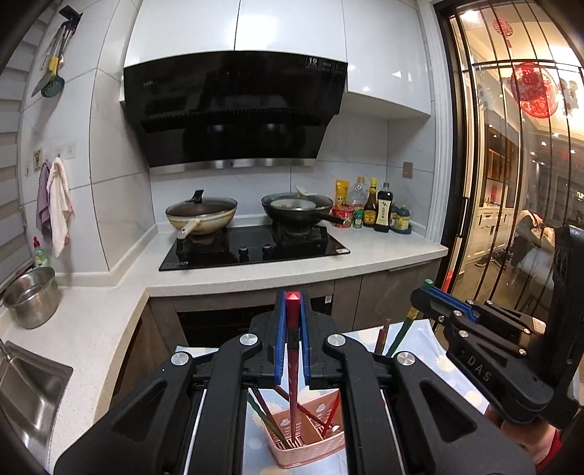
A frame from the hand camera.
| pixel (180, 228) depth from viewpoint | 81.8 cm. |
| d(the black hob near (252, 250), pixel (406, 256)) | 65.1 cm. |
| pixel (199, 151) observed depth | 97.2 cm. |
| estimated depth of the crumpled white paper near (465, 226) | No crumpled white paper visible. |
| camera-to-lidded wok near (202, 216) distance | 79.6 cm. |
| range to the black pan | 89.1 cm. |
